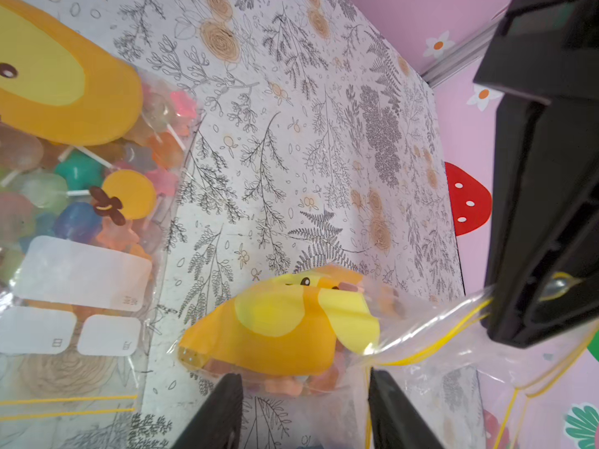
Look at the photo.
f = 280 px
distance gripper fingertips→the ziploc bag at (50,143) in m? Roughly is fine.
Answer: Roughly 0.17 metres
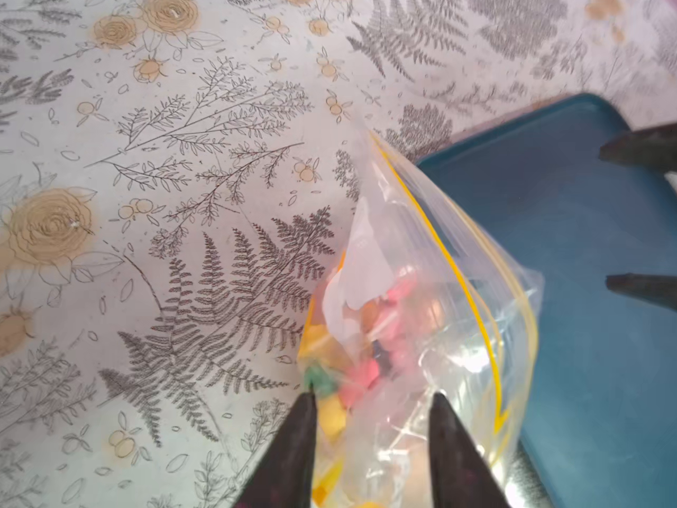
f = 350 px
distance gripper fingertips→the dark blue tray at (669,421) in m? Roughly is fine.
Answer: Roughly 0.28 metres
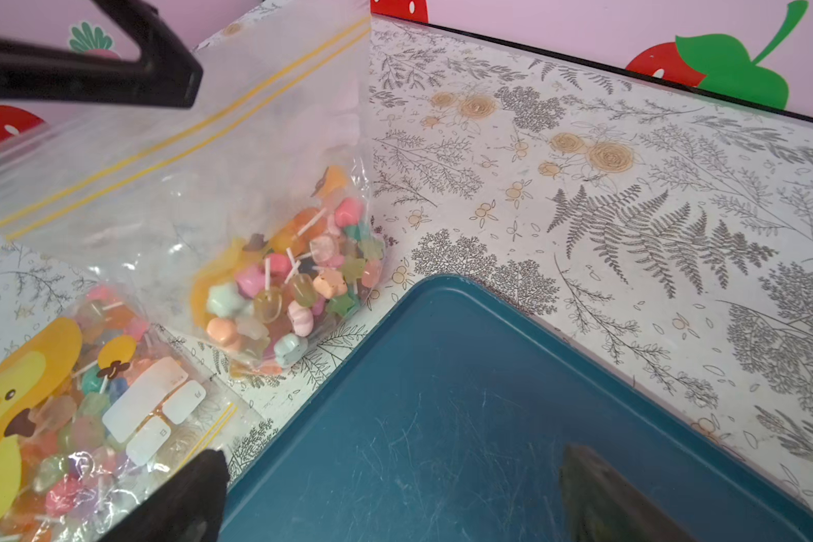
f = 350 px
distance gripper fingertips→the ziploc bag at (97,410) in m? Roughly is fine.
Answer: Roughly 0.27 metres
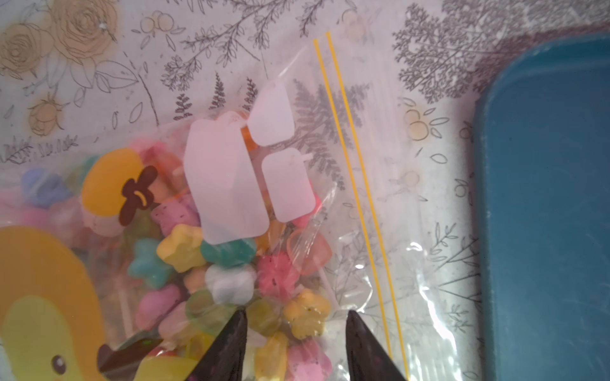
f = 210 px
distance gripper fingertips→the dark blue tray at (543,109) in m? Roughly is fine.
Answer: Roughly 0.15 metres
